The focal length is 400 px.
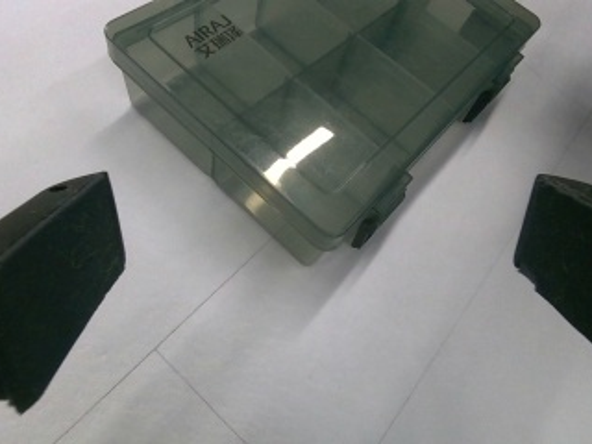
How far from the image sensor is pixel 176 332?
16.6cm

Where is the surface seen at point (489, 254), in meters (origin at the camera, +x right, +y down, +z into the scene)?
(0.103, 0.017, 0.214)

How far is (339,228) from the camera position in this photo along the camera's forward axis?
0.498 ft

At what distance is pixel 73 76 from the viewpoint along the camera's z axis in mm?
209

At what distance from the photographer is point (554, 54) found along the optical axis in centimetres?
30.3

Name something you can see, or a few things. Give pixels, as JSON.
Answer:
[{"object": "smoky transparent plastic compartment box", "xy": [308, 111]}]

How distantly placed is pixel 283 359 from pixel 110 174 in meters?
0.118

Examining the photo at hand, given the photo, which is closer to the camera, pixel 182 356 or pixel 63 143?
pixel 182 356

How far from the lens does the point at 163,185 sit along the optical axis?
193mm

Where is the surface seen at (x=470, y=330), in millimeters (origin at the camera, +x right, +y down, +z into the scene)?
(84, 52, 193)

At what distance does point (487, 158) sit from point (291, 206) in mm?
152

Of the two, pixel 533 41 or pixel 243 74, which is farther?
pixel 533 41

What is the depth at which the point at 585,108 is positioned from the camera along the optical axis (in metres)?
0.283

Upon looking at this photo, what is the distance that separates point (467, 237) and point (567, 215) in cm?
14.3

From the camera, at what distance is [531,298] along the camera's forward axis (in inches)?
8.19

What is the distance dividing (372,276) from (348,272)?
0.012m

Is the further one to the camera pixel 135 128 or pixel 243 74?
pixel 135 128

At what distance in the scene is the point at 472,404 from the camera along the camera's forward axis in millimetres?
178
